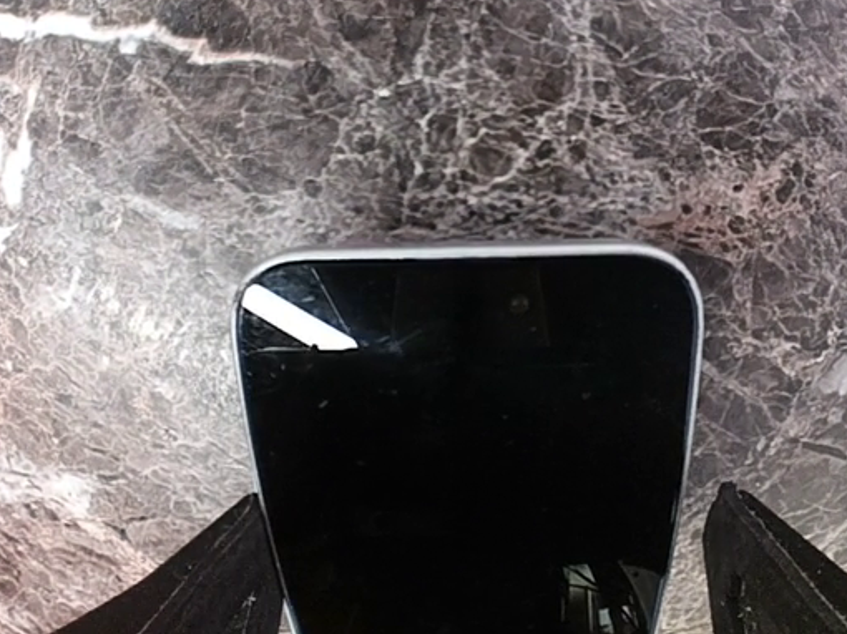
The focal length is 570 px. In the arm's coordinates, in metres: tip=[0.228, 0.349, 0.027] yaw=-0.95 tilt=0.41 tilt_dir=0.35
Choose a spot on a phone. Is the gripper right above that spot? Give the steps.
Phone: at (467, 424)
Going straight down, the gripper lands at: (496, 531)
Offset right in the image ≈ -0.006 m
Offset up in the image ≈ 0.025 m
Image right, in the arm's axes = (cos(yaw), sin(yaw)) = (cos(-0.95), sin(-0.95)) = (0.582, -0.813)
Image up, in the arm's axes = (-sin(yaw), cos(yaw)) = (0.813, 0.582)
Move = offset right · image right + offset up · image up = -0.006 · (0.582, -0.813) + 0.025 · (0.813, 0.582) = (0.017, 0.019) m
Target = tip + move = (0.228, 0.349) + (0.017, 0.019) = (0.245, 0.368) m
Length of the move = √(0.017² + 0.019²) = 0.025 m
Lined up (within 0.02 m)? 0.025 ≥ 0.02, so no
